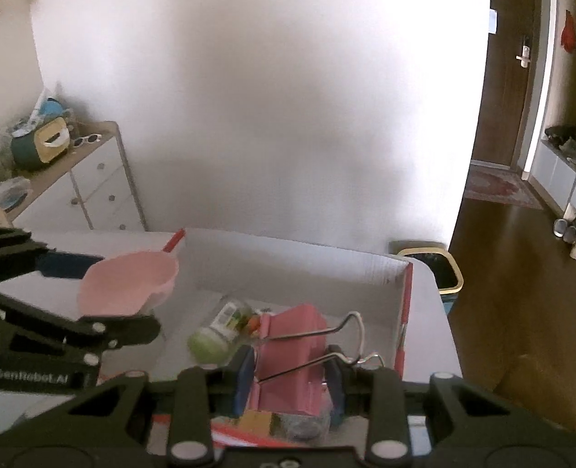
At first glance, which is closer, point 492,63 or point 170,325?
point 170,325

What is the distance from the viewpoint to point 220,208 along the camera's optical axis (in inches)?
49.96

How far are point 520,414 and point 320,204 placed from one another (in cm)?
114.8

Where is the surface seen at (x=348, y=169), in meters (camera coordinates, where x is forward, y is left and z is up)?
(1.103, -0.199, 0.216)

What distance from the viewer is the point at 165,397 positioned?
8.7cm

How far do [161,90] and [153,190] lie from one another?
0.409 metres

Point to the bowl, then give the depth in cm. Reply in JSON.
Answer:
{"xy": [129, 281], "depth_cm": 20.5}

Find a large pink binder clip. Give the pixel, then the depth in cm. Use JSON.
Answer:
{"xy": [293, 350], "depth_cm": 13.9}

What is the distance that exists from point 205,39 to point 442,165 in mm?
850

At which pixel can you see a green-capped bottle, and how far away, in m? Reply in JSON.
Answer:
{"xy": [215, 336], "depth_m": 0.333}

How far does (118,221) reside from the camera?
1152 mm

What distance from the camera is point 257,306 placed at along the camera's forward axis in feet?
1.380

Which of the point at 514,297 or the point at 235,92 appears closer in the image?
the point at 235,92

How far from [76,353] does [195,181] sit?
3.776 ft

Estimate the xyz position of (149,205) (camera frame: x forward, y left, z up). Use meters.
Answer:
(1.299, 0.559, 0.127)

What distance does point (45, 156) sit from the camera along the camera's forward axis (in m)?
0.852

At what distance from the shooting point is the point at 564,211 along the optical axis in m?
1.719

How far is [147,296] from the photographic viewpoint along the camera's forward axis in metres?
0.190

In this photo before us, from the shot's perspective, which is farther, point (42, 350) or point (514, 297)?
point (514, 297)

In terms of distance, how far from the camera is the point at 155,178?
121.8 cm

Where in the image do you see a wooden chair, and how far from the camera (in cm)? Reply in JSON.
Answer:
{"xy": [535, 395], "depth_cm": 28.6}

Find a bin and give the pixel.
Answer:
(434, 263)

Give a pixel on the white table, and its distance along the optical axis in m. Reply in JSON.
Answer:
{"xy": [439, 327], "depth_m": 0.379}
